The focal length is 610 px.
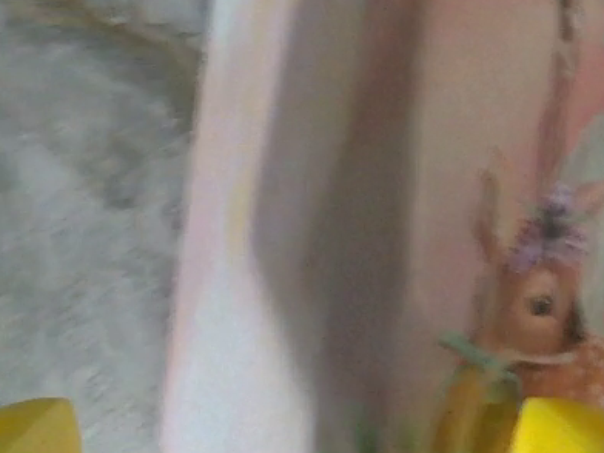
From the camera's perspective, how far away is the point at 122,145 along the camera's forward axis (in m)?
0.143

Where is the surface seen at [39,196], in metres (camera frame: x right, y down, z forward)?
(-0.060, -0.007, 0.135)

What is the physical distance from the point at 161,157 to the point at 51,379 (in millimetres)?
59

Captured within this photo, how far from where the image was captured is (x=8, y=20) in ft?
0.419

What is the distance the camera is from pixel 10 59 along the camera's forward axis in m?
0.129

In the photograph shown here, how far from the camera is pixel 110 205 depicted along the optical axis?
0.143 metres

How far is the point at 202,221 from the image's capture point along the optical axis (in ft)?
0.483

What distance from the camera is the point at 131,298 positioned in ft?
0.488

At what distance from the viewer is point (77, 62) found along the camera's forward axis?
5.35 inches

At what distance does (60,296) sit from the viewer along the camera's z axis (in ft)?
0.461

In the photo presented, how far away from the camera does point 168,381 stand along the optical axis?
0.510ft

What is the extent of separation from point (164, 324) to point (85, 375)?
2.2 centimetres

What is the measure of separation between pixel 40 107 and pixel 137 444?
0.086 m

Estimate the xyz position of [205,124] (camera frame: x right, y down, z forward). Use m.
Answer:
(-0.024, -0.026, 0.150)

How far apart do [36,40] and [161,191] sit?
4.4 centimetres

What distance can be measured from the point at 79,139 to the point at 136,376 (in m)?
0.060

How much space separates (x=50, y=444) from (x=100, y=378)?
65mm

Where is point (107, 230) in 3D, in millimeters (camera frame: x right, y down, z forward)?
(-47, 1, 144)
